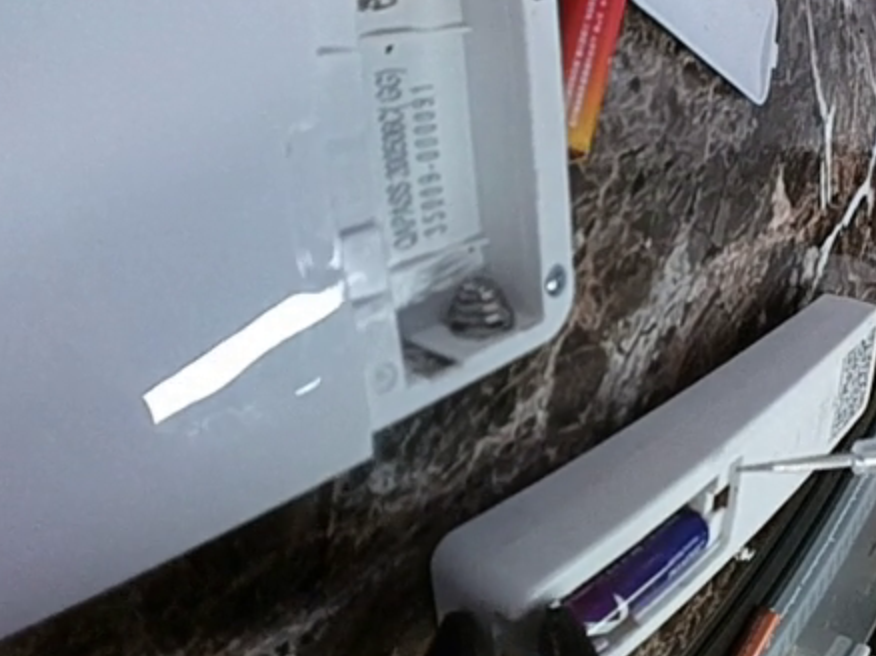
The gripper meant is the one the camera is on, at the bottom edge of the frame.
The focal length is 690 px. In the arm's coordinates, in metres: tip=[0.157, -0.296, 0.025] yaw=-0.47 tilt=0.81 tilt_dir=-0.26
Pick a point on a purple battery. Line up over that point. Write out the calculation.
Purple battery: at (625, 589)
Where the gripper would land: (511, 636)
Gap right in the picture ≈ 0.022 m
Gap up in the picture ≈ -0.001 m
Picture right, in the arm's axes = (cos(yaw), sin(yaw)) = (cos(-0.47), sin(-0.47)) = (0.892, -0.453)
Picture up, in the arm's axes = (-sin(yaw), cos(yaw)) = (0.453, 0.892)
Move = gap right × picture right + gap up × picture up = 0.022 × (0.892, -0.453) + (-0.001) × (0.453, 0.892) = (0.019, -0.011) m
Target = tip + move = (0.157, -0.296) + (0.019, -0.011) = (0.176, -0.307) m
Distance to move = √(0.019² + (-0.011)²) = 0.022 m
Lined up before moving (within 0.02 m)? 0.022 ≥ 0.02, so no
